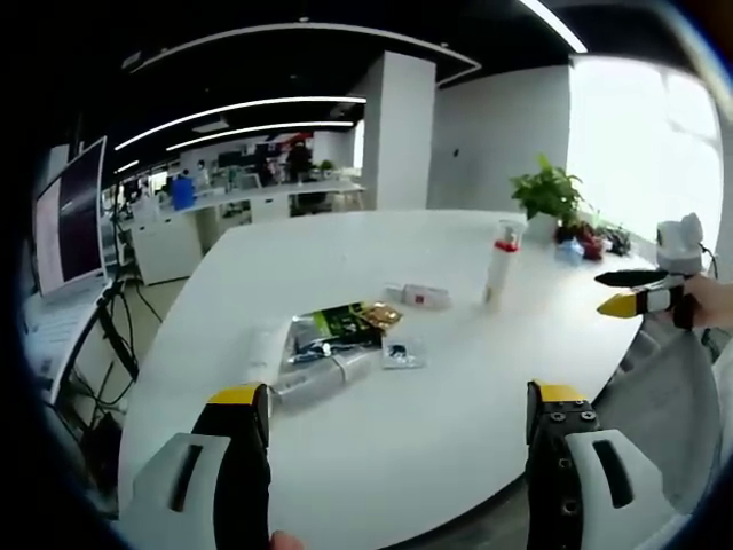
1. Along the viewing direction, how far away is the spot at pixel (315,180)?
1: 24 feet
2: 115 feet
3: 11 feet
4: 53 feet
3
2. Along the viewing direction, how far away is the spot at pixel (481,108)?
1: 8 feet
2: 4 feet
1
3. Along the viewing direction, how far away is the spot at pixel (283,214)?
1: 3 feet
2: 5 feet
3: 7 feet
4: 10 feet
3
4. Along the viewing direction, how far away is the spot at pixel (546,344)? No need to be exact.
1 foot.
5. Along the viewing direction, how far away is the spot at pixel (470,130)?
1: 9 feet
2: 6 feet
1
